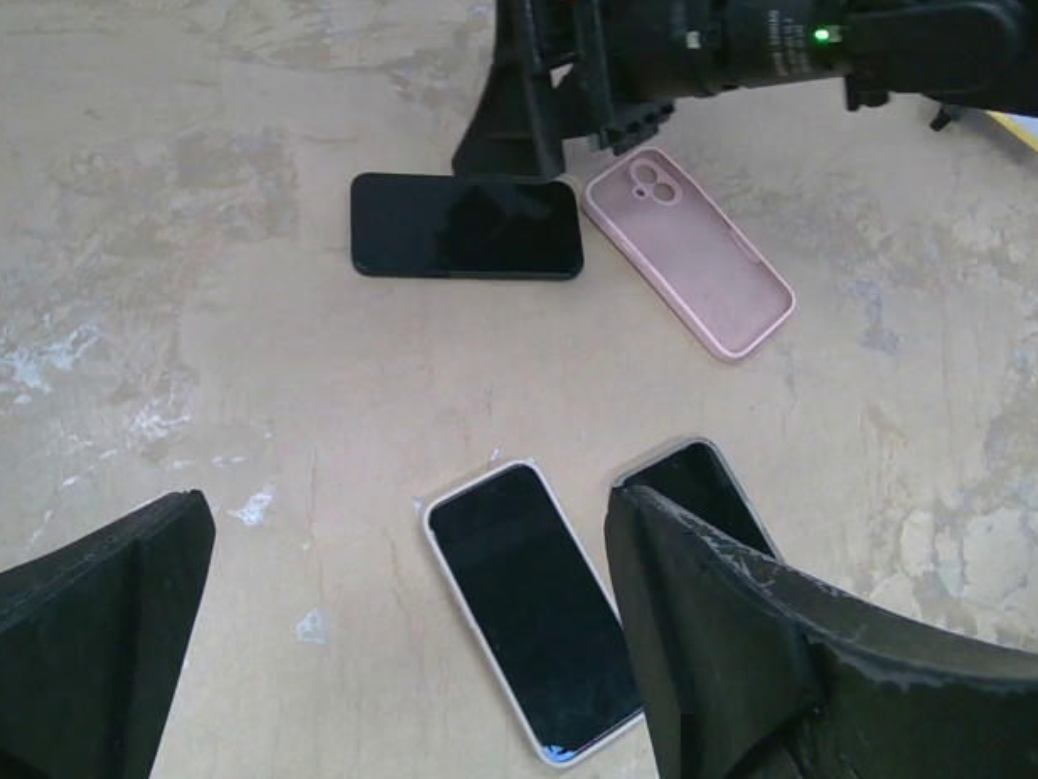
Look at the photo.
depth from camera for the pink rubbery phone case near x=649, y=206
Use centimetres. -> I'd say 49.6 centimetres.
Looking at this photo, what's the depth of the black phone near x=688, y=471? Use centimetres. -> 42.8 centimetres from the camera.
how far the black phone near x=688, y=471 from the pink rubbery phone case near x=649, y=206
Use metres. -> approx 0.186 metres
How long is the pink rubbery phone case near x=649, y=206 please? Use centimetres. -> 15.4 centimetres, roughly.
